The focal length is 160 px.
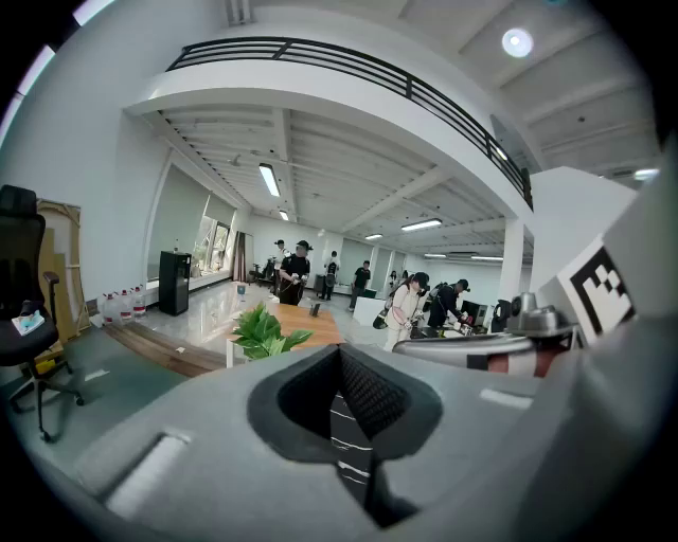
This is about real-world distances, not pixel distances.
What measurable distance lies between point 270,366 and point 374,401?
0.06 m

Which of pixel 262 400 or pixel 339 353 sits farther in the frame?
pixel 339 353

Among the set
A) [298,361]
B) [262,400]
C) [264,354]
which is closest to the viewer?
[262,400]

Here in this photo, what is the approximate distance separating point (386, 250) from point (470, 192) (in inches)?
114.21

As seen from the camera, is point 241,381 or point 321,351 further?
point 321,351

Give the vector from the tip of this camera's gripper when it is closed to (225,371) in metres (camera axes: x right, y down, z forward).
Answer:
(-0.063, -0.005, -0.050)

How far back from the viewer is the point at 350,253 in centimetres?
477.1

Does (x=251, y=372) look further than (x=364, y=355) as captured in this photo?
No

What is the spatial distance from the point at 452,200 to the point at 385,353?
314.7 centimetres

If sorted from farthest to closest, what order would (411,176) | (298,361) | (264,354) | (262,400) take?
(411,176)
(264,354)
(298,361)
(262,400)

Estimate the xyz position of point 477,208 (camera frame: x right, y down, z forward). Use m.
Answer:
(2.382, -1.072, 2.152)

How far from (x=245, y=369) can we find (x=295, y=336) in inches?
16.97

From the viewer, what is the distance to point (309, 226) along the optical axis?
4.83 m

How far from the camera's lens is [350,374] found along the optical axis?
0.09 m

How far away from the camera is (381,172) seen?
219.1 cm

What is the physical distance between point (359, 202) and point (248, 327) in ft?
11.17

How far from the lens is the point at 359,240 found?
189.33 inches

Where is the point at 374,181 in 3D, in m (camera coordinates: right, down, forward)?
(0.598, -1.502, 2.475)

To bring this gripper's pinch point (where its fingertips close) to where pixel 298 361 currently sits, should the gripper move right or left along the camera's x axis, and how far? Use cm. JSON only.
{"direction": "left", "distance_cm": 3.0}

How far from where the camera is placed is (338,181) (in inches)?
107.22

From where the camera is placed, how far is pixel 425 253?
172.80 inches

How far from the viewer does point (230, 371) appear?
6.0cm

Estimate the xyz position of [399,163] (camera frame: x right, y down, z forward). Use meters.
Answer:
(0.843, -1.481, 1.903)

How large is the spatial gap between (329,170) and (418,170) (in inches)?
55.85

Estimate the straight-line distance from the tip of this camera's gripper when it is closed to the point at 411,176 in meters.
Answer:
2.67

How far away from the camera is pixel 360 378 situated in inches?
3.14

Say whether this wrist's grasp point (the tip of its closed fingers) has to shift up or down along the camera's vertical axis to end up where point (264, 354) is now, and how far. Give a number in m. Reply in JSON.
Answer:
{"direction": "down", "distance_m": 0.171}
